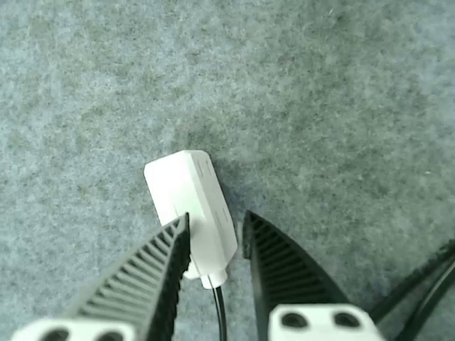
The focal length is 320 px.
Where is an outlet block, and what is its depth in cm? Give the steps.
Position in the image: (190, 202)
Endpoints: (172, 154), (219, 285)
Apparent span = sqrt((219 - 172)**2 + (285 - 154)**2) = 139 px
True span ~ 5.7 cm
Distance from the camera = focal length * true span / apparent span = 320 * 5.7 / 139 = 13.1 cm
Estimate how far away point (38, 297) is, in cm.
15.5
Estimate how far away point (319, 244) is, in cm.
14.6
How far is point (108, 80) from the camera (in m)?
0.155
